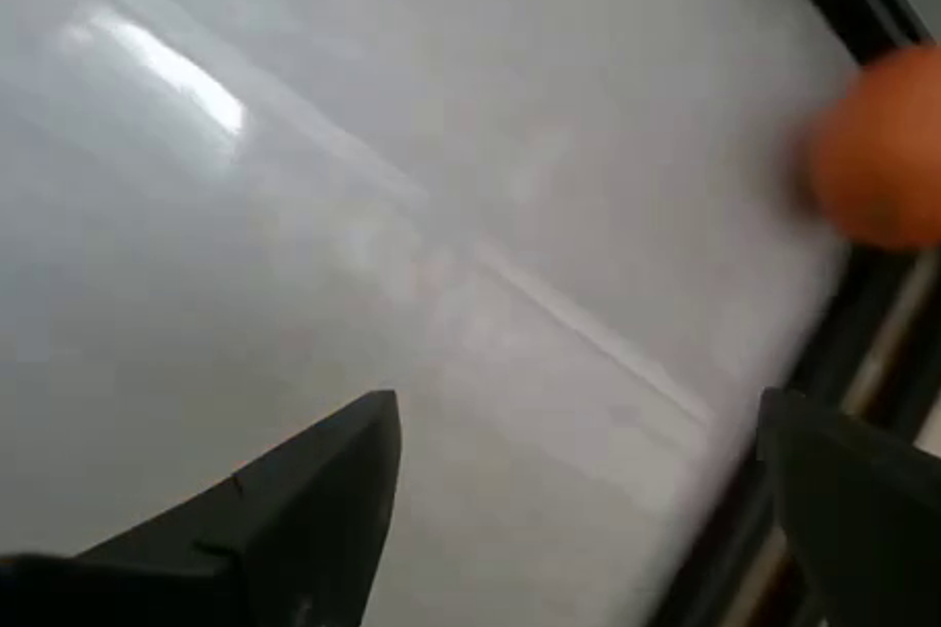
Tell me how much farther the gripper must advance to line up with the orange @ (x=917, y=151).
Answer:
0.140 metres.
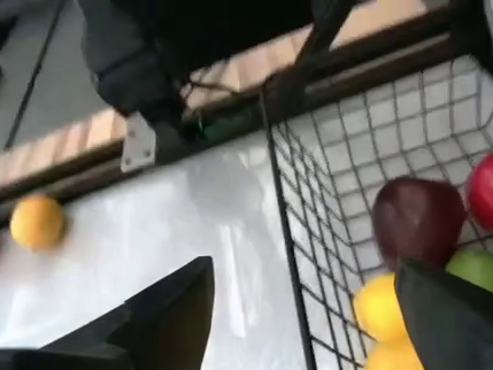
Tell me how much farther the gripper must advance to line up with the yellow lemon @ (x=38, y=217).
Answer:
0.318 metres.
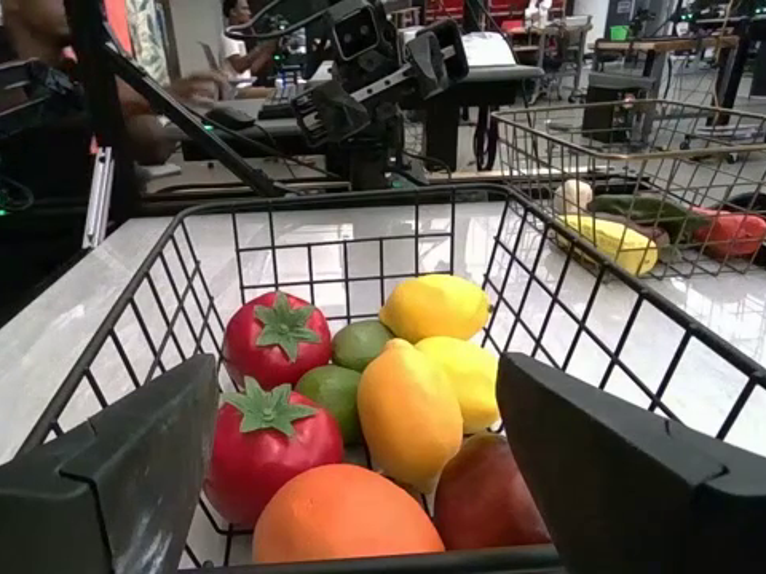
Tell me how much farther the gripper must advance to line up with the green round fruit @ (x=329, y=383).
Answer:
0.166 metres.
